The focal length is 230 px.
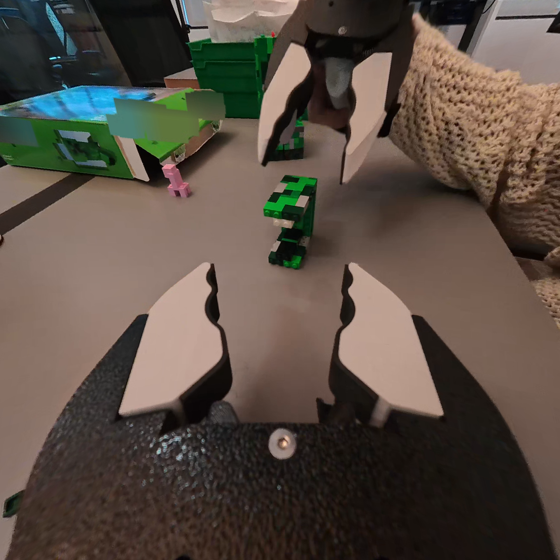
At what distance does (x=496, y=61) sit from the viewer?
268.9cm

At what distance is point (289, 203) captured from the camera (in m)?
0.193

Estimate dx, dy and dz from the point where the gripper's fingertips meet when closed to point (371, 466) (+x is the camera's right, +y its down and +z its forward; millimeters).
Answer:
(17, 46, -98)

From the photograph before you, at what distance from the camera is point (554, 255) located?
0.258 meters

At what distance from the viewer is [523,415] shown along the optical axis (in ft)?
0.476

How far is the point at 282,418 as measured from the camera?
0.484ft

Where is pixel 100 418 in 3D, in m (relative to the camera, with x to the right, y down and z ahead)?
(-0.044, 0.034, 0.057)

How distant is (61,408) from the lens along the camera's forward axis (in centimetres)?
15.4

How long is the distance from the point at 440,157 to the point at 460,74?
0.242 ft

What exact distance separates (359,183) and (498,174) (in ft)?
0.500

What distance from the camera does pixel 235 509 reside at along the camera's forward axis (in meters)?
0.041

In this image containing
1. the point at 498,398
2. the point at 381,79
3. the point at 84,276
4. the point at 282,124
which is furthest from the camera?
the point at 84,276

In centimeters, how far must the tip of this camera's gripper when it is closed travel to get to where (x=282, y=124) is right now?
13.6

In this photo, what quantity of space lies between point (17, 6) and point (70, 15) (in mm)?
444

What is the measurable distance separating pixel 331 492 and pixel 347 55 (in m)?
0.269

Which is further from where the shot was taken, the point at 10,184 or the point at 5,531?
the point at 10,184

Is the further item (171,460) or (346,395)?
(346,395)

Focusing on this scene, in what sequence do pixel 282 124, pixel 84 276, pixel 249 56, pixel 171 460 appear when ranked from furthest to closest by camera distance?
1. pixel 249 56
2. pixel 84 276
3. pixel 282 124
4. pixel 171 460

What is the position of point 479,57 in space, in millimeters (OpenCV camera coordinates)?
(2295, -2550, 2697)

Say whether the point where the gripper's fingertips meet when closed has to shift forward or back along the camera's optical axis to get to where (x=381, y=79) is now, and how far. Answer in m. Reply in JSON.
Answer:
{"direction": "forward", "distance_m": 0.029}

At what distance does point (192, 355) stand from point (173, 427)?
19 mm

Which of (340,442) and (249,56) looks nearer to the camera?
(340,442)

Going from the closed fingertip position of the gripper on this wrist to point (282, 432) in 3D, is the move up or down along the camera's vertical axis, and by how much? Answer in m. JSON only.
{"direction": "down", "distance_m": 0.042}

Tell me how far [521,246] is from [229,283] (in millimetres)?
370

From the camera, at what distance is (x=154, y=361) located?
2.79 inches

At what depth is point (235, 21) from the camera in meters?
0.423

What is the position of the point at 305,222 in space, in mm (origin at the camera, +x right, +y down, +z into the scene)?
(25, -56, 230)
